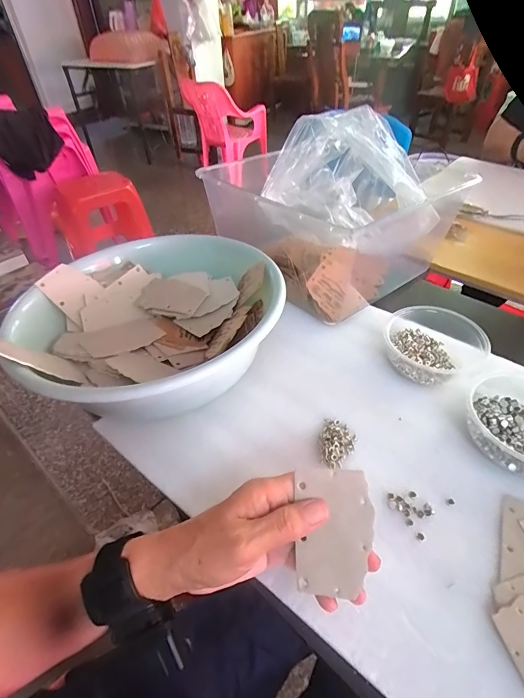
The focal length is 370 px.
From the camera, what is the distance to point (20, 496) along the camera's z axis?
3.849 ft

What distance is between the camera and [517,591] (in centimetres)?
27.5

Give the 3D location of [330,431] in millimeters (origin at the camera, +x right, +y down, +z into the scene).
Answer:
(70, 85, 382)

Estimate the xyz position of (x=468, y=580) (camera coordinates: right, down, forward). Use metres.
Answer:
(0.158, 0.178, 0.284)

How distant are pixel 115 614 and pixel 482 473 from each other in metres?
0.331

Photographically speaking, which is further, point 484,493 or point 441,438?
point 441,438

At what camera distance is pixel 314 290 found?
50.1cm

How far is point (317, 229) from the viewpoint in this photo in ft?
1.884

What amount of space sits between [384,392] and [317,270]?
0.610 feet

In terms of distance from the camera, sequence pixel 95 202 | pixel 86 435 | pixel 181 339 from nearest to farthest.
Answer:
pixel 181 339, pixel 86 435, pixel 95 202

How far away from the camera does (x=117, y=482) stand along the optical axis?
1177 millimetres

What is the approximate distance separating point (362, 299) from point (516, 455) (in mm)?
262

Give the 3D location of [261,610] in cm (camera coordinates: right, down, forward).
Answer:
(0.0, 33.1, 46.8)

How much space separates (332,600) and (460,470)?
7.08 inches

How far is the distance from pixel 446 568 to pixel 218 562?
182 mm

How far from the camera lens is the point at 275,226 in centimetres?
62.4

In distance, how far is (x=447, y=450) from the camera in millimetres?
370

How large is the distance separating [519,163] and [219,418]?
116.0cm

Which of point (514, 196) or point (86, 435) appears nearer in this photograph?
point (514, 196)

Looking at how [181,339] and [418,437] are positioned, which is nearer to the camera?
[418,437]

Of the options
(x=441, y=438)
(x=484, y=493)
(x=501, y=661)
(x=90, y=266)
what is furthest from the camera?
(x=90, y=266)

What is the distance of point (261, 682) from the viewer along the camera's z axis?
0.449 meters

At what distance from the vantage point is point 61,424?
133.5cm
